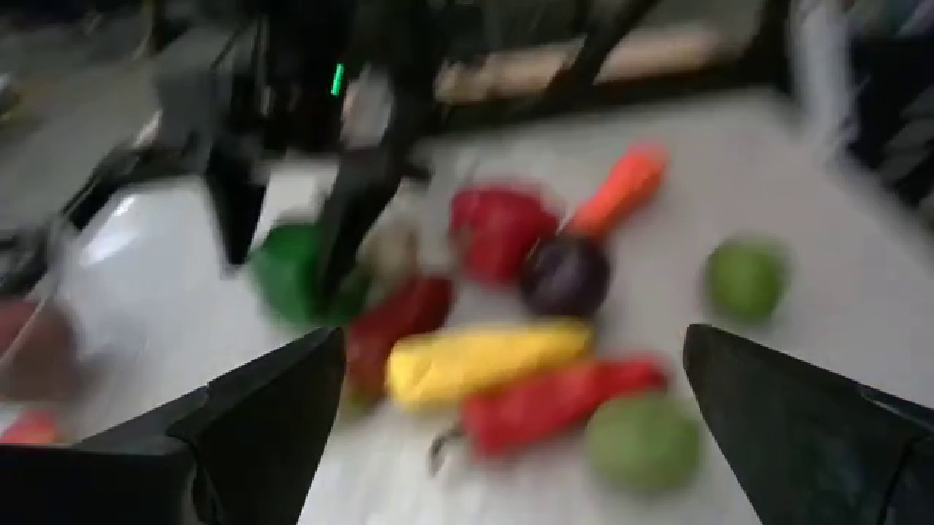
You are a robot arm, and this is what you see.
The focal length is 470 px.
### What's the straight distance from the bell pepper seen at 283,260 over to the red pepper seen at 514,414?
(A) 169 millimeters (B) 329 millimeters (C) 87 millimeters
A

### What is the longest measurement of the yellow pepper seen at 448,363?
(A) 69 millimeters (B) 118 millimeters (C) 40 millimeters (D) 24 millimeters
B

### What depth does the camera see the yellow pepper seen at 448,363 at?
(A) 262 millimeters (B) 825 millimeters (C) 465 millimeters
A

